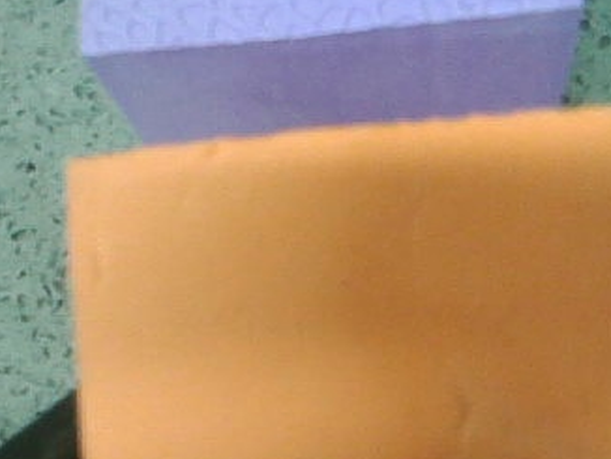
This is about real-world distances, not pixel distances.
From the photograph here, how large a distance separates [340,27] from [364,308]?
0.132 feet

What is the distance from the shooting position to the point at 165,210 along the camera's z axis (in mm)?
84

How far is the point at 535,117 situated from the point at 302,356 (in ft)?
0.099

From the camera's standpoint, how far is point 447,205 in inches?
3.22

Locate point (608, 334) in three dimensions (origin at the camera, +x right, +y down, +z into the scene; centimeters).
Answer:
(2.7, 0.9, 8.0)

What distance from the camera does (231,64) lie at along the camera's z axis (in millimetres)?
114

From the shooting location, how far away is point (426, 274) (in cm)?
8.2

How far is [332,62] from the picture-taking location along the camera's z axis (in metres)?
0.114

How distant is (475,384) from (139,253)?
0.105 ft

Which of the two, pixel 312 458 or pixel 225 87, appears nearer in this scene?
pixel 312 458

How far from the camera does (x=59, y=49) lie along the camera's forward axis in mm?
185

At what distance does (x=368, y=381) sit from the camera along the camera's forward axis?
81 millimetres

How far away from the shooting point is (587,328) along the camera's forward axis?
0.263 feet

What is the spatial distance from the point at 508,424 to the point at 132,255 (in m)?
0.037

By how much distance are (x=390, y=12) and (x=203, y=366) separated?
1.92 inches

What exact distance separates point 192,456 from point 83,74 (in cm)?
11.6

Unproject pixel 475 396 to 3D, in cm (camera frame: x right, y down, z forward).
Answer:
(1.5, 1.5, 8.0)

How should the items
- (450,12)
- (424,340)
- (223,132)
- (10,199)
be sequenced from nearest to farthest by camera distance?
1. (424,340)
2. (450,12)
3. (223,132)
4. (10,199)

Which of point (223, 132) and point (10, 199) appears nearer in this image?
point (223, 132)

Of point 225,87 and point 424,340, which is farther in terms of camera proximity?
point 225,87

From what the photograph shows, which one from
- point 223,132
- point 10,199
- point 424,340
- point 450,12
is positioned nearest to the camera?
point 424,340

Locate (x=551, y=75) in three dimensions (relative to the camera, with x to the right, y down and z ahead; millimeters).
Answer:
(32, -20, 118)

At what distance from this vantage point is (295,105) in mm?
125
